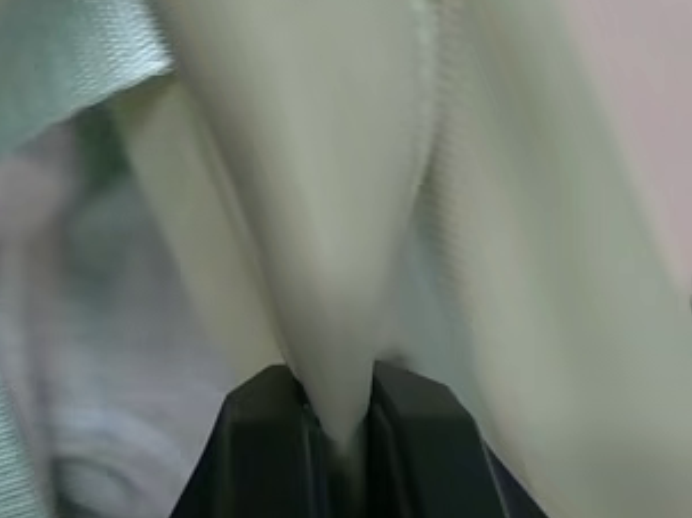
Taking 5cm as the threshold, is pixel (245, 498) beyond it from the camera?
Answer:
Yes
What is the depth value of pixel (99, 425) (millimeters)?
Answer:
170
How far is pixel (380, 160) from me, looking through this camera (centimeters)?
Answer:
9.6
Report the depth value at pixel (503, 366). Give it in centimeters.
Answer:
11.7
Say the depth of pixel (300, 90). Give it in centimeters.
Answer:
9.1
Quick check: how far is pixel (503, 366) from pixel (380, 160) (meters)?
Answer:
0.036
